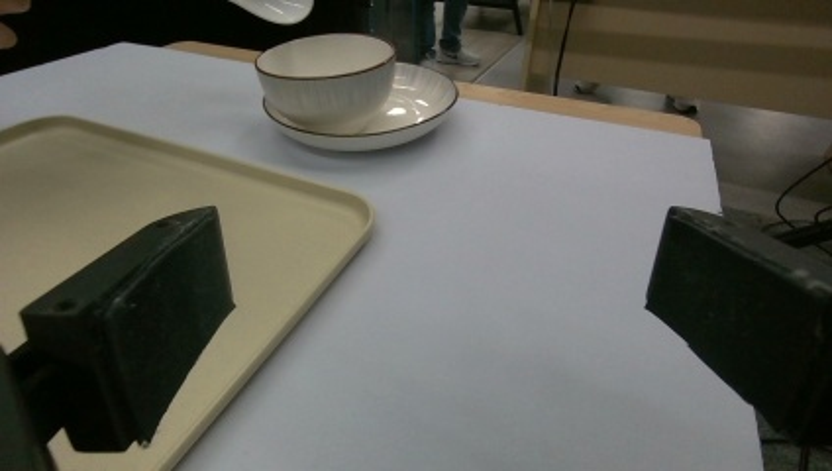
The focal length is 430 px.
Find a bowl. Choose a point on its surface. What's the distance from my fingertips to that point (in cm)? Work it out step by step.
Where the fingertips would meet: pixel (449, 260), depth: about 11.2 cm
Bowl: pixel (311, 63), depth: about 38.9 cm
Ahead = object depth - fingertip depth = 38.9 - 11.2 = 27.7 cm
Right of the fingertips: about -10.4 cm
Down from the fingertips: about -16.3 cm
Straight-line distance = sqrt(ahead^2 + right^2 + down^2) = sqrt(27.7^2 + (-10.4)^2 + (-16.3)^2) = 33.8 cm
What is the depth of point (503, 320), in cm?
22.8
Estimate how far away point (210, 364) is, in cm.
20.9
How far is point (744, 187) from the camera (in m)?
1.500
